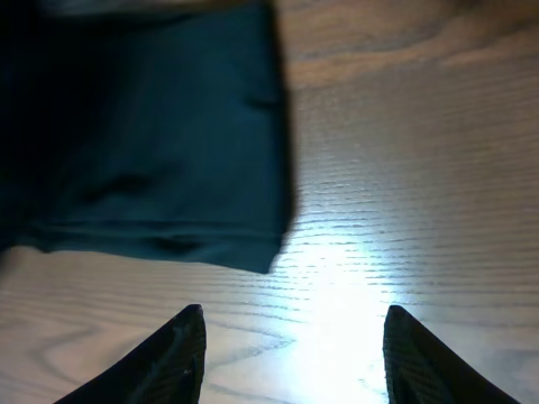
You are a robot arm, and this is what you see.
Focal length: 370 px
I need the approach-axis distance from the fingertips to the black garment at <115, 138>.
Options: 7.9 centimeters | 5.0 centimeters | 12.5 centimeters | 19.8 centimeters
19.8 centimeters
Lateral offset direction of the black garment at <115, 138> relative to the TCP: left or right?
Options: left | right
left
